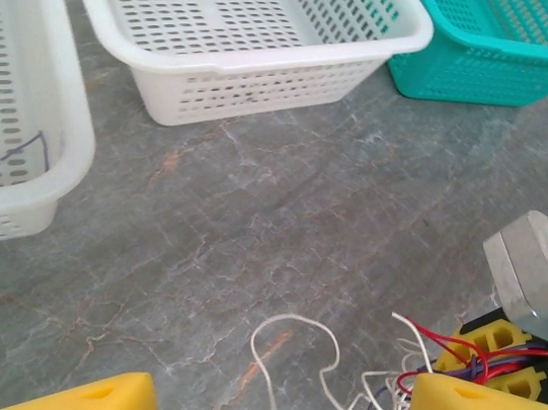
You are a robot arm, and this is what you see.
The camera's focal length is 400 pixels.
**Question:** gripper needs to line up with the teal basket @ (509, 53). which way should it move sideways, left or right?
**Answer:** right

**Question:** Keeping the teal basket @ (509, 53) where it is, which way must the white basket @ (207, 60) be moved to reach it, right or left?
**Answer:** right

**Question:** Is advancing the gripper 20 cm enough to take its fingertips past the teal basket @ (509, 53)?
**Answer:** no

